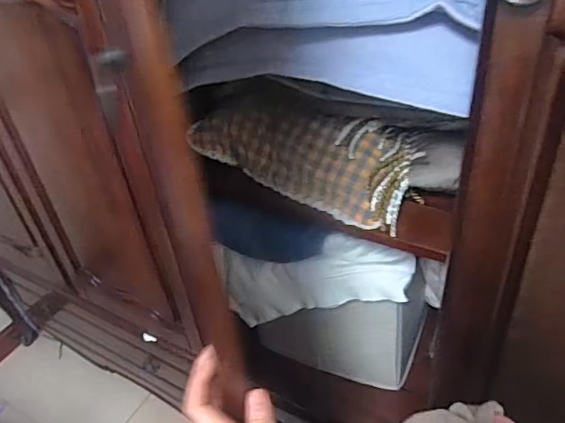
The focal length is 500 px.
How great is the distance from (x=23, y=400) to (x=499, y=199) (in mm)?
1600

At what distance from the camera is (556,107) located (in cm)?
39.4

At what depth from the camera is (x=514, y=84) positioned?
39.2 cm

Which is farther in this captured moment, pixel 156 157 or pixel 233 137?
pixel 156 157

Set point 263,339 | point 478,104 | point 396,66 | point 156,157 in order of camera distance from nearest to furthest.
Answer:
point 478,104 → point 396,66 → point 156,157 → point 263,339

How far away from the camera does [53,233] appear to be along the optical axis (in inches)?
41.06

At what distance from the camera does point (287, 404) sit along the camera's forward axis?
3.396 feet

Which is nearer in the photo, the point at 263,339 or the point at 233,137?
the point at 233,137

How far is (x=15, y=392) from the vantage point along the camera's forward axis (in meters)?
1.55

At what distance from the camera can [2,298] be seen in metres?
1.47

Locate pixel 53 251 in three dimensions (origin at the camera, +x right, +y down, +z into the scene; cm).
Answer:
(-50.4, 8.9, 110.1)

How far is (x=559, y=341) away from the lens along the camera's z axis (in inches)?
21.23

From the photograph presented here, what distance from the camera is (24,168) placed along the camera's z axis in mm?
942

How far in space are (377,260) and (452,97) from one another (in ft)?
0.99

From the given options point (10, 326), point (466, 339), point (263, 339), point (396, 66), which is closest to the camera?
point (396, 66)

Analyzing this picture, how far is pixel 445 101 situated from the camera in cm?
50.1

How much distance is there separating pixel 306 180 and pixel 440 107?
21.5cm

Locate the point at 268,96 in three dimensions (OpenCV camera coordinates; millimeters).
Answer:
(-21, -172, 743)

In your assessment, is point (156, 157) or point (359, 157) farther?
point (156, 157)

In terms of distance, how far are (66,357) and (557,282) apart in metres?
1.50

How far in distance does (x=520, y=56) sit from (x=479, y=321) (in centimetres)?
31.6

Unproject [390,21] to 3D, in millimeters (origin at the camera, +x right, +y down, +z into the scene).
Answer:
(108, -189, 496)

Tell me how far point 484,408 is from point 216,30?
1.504 feet
